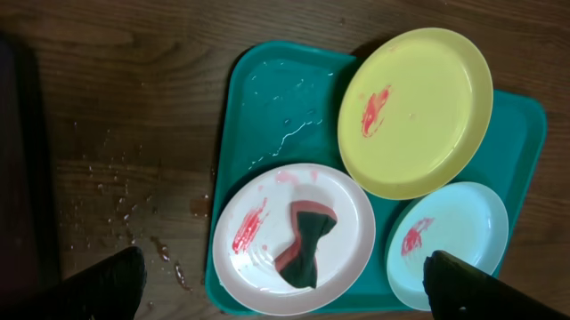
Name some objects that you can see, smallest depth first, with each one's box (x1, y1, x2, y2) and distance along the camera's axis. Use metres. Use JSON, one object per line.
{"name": "teal tray", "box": [205, 41, 547, 315], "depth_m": 0.300}
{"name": "white plate", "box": [213, 164, 375, 316], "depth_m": 0.323}
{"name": "yellow plate", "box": [338, 28, 493, 199], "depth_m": 0.327}
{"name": "white plate", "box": [387, 182, 509, 311], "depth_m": 0.397}

